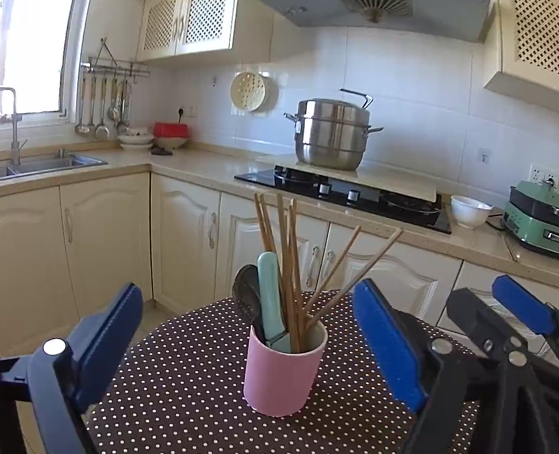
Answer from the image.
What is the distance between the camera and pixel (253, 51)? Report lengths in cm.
about 129.0cm
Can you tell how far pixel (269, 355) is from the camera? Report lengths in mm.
about 275mm
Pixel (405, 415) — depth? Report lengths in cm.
about 30.9cm
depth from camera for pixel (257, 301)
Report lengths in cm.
about 30.8cm
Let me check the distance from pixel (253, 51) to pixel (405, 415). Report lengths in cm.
about 150.3cm
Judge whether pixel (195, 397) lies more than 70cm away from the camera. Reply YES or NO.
NO
